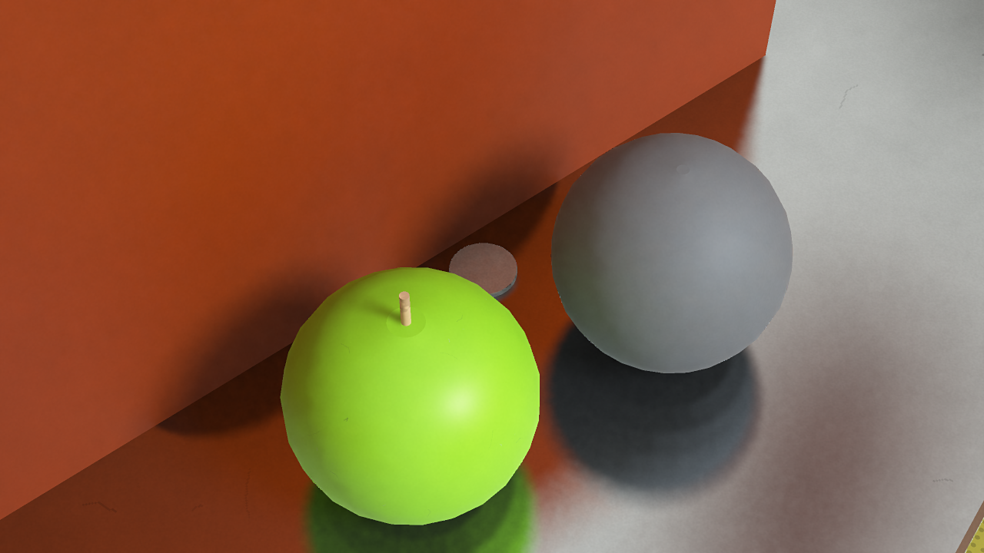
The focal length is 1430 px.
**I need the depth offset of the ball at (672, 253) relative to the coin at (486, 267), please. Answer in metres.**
-0.071 m.

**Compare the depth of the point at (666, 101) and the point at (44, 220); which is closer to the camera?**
The point at (44, 220).

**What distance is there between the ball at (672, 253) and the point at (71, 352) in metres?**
0.154 m.

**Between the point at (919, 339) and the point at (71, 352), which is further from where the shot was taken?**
The point at (919, 339).

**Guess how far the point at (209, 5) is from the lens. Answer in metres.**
0.319 m.

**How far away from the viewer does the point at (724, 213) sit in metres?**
0.368 m.

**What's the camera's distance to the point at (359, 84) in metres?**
0.369 m.

